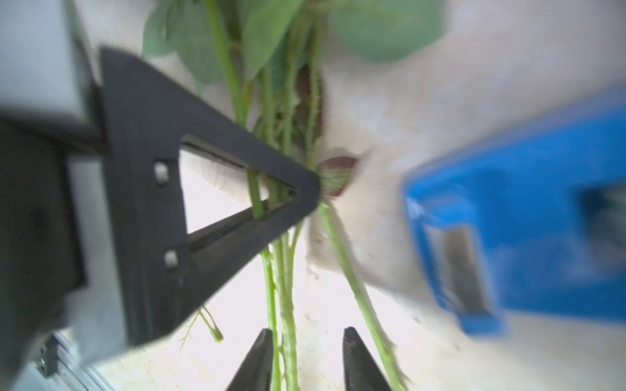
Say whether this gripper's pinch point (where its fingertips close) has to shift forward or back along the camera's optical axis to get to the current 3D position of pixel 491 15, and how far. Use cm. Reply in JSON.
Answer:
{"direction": "back", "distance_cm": 1.8}

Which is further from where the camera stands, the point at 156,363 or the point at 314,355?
the point at 156,363

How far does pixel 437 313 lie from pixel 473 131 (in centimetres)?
7.8

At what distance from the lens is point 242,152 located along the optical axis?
0.222 ft

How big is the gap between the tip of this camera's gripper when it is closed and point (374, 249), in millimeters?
45

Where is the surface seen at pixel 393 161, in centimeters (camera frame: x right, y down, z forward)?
(3.8, -1.7, 9.8)

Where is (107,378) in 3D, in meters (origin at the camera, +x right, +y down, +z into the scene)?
(-0.238, 0.193, 0.257)

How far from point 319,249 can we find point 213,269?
0.067 m

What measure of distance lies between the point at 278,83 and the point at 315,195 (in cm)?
5.0

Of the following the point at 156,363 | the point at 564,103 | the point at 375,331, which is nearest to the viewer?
the point at 564,103

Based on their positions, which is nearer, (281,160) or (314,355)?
(281,160)

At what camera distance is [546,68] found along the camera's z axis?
0.075 m

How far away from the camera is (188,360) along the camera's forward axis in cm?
19.0

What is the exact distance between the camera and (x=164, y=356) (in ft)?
0.665

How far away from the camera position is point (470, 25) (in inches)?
3.14

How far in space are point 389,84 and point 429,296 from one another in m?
0.092

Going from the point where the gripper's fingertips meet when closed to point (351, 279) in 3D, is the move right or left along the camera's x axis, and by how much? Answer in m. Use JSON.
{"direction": "right", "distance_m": 0.022}

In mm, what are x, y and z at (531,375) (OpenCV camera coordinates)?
(96, 70, 94)

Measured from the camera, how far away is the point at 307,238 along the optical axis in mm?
123

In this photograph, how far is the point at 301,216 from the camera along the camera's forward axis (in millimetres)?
93

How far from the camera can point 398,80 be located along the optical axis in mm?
91

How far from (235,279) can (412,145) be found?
0.131m

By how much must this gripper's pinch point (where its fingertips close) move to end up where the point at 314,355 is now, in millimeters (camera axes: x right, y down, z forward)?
(3, 39, 42)

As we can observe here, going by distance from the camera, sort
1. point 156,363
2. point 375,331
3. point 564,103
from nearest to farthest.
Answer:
1. point 564,103
2. point 375,331
3. point 156,363

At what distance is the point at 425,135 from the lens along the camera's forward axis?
92mm

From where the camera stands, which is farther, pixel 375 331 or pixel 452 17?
pixel 375 331
